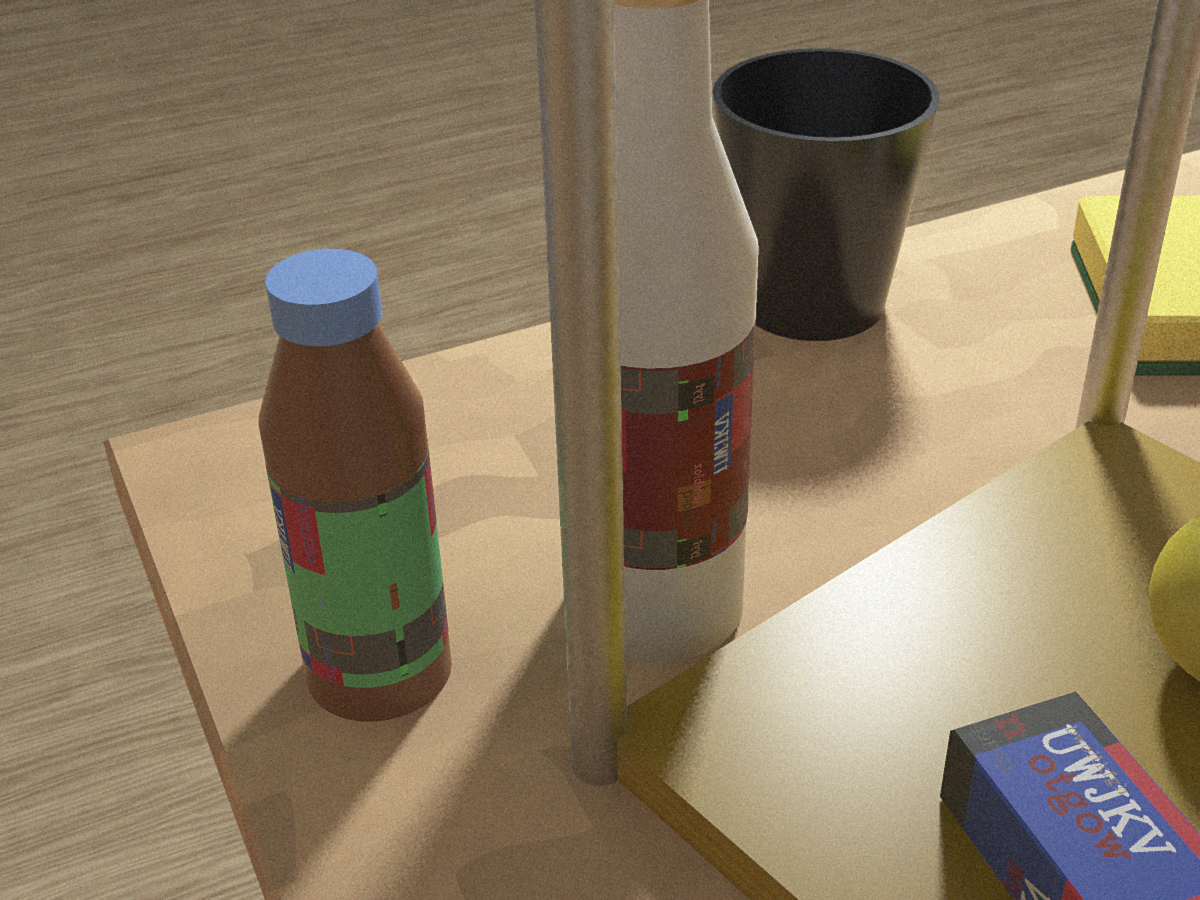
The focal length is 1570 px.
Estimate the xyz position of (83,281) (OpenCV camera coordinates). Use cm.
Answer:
(-64.2, -21.0, 195.5)

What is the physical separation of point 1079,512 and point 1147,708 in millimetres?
93

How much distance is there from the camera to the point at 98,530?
1.56 m

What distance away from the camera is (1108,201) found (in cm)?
70.2

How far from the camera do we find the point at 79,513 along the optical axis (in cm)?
157.9

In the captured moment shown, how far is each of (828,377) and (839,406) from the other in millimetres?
21

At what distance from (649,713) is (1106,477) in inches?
7.84

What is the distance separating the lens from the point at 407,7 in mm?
2684

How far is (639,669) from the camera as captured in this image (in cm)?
51.0

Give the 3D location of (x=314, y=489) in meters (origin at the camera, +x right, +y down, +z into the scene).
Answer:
(-0.080, 0.011, 0.440)

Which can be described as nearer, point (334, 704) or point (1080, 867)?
point (1080, 867)

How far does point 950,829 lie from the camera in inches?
17.03

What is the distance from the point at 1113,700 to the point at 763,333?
9.92 inches

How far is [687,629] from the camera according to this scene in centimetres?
50.6

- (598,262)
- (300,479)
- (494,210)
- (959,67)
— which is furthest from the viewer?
(959,67)

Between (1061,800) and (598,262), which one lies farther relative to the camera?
(1061,800)

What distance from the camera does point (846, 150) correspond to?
0.60 m
